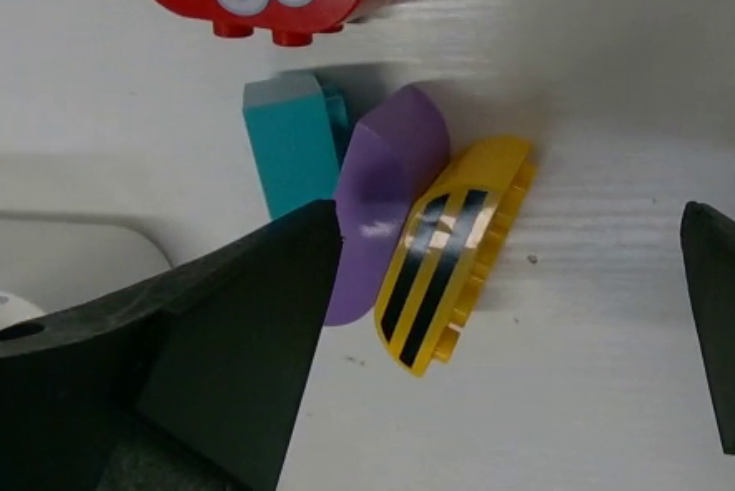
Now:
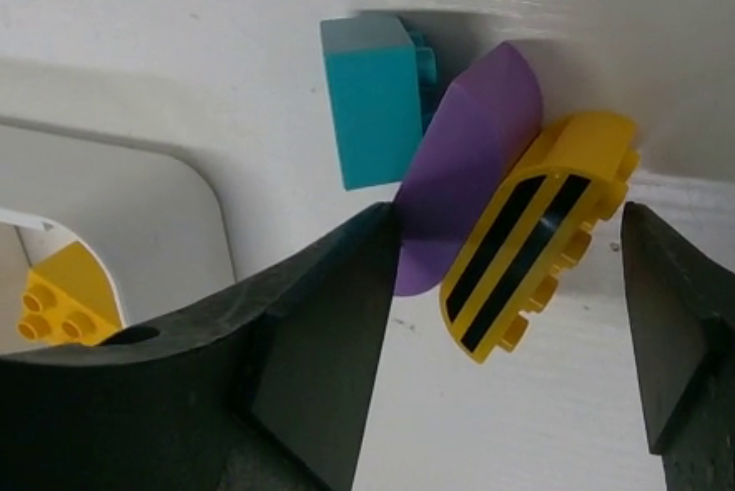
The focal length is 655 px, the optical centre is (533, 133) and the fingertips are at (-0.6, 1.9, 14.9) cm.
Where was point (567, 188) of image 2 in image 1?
[469, 202]
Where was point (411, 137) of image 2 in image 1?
[329, 177]
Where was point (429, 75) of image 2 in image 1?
[340, 120]
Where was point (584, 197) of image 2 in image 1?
[485, 208]
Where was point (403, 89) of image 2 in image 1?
[317, 134]
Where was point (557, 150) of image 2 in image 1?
[460, 172]
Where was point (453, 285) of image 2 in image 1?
[384, 306]
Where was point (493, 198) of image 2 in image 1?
[407, 221]
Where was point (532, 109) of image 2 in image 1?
[439, 140]
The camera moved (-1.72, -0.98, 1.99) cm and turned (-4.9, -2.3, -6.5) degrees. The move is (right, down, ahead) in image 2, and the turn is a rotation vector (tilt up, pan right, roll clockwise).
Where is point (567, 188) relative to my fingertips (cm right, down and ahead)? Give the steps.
Same point in image 1: (469, 202)
Lens distortion: small
Corrected for the turn = (469, 202) rotated by (4.9, 2.3, 6.5) degrees = (491, 140)
Disparity in x = 491 − 567 = -76 px
Pixels from centre = 491 − 533 = -42 px
Depth = (focal length × move right − pixels from centre × move ahead) / disparity = (655 × (-1.72) − (-42) × 1.99) / (-76) = (-1126.6 − (-83.58)) / (-76) = -1043.02 / (-76) = 13.7 cm
Right of the camera = (x − centre x) × depth / focal length = (567 − 533) × 13.7 / 655 = 0.7 cm
Down from the camera = (y − centre y) × depth / focal length = (188 − 133) × 13.7 / 655 = 1.2 cm
From the fingertips = (right, down, depth) − fingertips = (0.7, 1.2, 13.7) − (-0.6, 1.9, 14.9) = (1.3, -0.7, -1.2) cm
Would the fingertips close on that exact spot? maybe
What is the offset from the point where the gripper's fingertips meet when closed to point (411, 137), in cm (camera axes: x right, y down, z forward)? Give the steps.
Same point in image 1: (329, 177)
Lens distortion: small
Corrected for the turn = (329, 177) rotated by (4.9, 2.3, 6.5) degrees = (357, 99)
Disparity in x = 357 − 411 = -54 px
Pixels from centre = 357 − 533 = -176 px
Depth = (focal length × move right − pixels from centre × move ahead) / disparity = (655 × (-1.72) − (-176) × 1.99) / (-54) = (-1126.6 − (-350.24)) / (-54) = -776.36 / (-54) = 14.4 cm
Right of the camera = (x − centre x) × depth / focal length = (411 − 533) × 14.4 / 655 = -2.7 cm
Down from the camera = (y − centre y) × depth / focal length = (137 − 133) × 14.4 / 655 = 0.1 cm
From the fingertips = (right, down, depth) − fingertips = (-2.7, 0.1, 14.4) − (-0.6, 1.9, 14.9) = (-2.1, -1.8, -0.5) cm
Would the fingertips close on that exact spot? maybe
